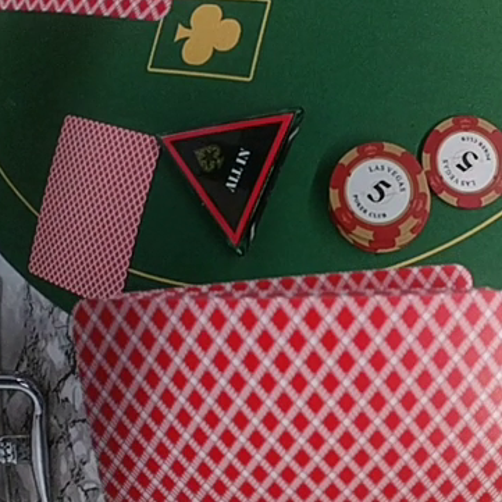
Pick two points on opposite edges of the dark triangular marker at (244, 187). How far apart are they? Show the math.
True size ~ 5.0 cm
Edge pixels: (232, 122), (253, 234)
Size in the image = sqrt((253 - 232)**2 + (234 - 122)**2) = 114 px
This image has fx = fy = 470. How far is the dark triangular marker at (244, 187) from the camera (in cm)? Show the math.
Depth = focal length * true size / size in the image = 470 * 5.0 / 114 = 20.6 cm
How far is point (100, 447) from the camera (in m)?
0.060
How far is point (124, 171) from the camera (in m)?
0.216
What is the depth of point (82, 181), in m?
0.221
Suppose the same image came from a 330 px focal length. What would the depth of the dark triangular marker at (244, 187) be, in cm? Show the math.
Depth = focal length * true size / size in the image = 330 * 5.0 / 114 = 14.5 cm
